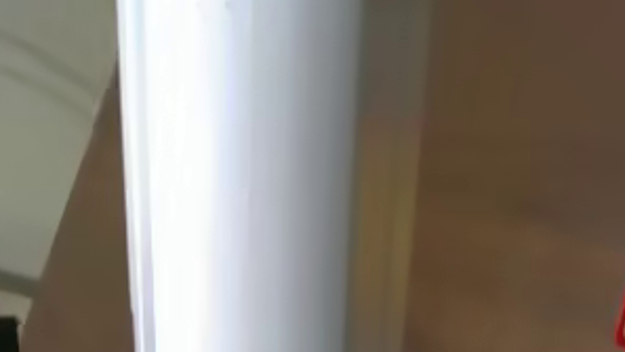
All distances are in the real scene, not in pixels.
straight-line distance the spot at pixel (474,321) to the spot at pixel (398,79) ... 0.341 m
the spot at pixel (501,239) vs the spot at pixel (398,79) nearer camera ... the spot at pixel (398,79)
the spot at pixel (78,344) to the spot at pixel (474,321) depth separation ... 0.345 m
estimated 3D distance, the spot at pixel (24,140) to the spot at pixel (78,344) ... 0.999 m
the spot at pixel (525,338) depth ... 0.355 m
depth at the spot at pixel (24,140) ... 1.588 m
